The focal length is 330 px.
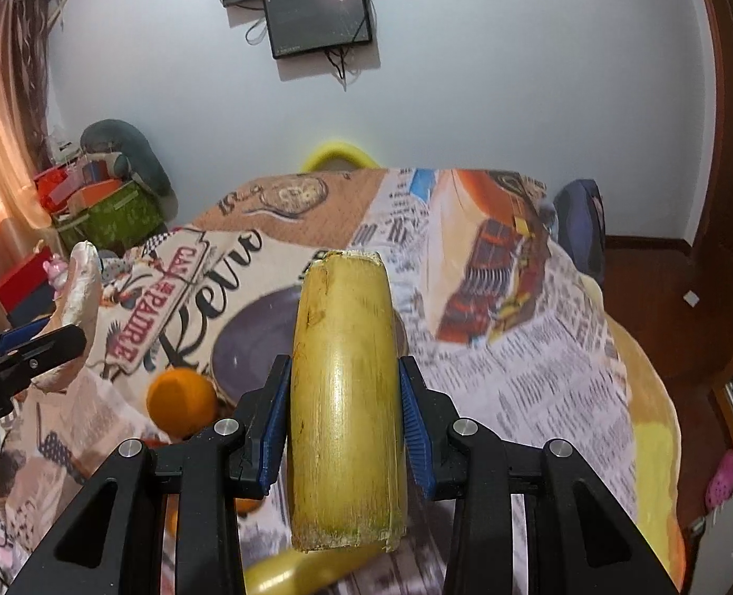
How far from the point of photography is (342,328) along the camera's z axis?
0.104 metres

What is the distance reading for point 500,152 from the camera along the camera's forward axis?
3.932ft

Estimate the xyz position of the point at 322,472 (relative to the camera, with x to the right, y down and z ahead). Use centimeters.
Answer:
(-1.1, 4.7, 7.8)

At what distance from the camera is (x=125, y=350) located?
12.77 inches

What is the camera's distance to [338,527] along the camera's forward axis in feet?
0.231

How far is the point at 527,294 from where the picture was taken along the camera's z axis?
0.348 m

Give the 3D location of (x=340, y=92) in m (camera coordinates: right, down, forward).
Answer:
(-0.091, -0.811, 1.107)

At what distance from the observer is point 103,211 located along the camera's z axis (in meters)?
1.064

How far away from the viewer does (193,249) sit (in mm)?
499

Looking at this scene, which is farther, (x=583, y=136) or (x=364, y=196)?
(x=583, y=136)

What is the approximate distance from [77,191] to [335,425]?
1.634 m

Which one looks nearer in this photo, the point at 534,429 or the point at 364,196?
the point at 534,429

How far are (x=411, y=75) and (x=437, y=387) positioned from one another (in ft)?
3.982

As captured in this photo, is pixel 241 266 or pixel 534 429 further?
pixel 241 266

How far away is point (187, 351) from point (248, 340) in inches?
3.06

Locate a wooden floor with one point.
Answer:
(668, 280)

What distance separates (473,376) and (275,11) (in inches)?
52.45

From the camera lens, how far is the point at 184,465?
0.060 metres
